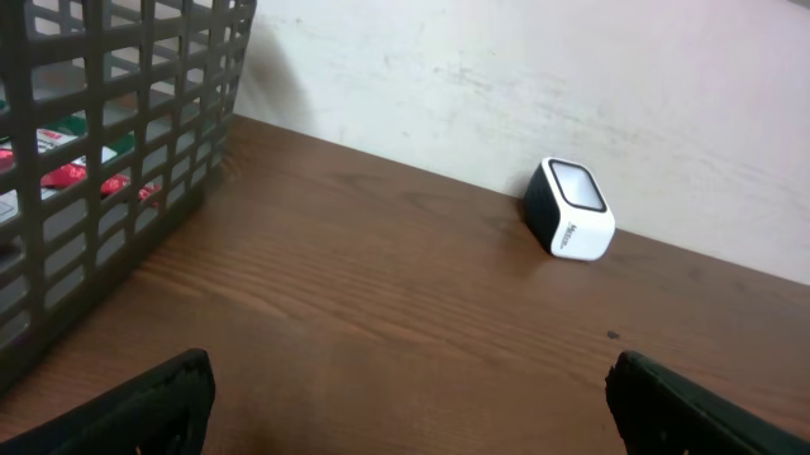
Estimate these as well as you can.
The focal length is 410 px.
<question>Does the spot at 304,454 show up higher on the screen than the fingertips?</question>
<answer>No.</answer>
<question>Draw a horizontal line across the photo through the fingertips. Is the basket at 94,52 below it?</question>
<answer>No.</answer>
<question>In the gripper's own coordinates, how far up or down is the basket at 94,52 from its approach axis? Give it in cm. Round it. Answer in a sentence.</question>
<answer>The up/down offset of the basket at 94,52 from the tool axis, in the tool frame, is 6 cm up.</answer>
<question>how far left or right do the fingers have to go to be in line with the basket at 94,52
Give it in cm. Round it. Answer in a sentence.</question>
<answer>The arm's lateral step to align the jaws with the basket at 94,52 is 12 cm to the left.</answer>
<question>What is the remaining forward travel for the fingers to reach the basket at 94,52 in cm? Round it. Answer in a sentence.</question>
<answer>Depth-wise, along the approach, the basket at 94,52 lies in front of the fingers by 10 cm.</answer>
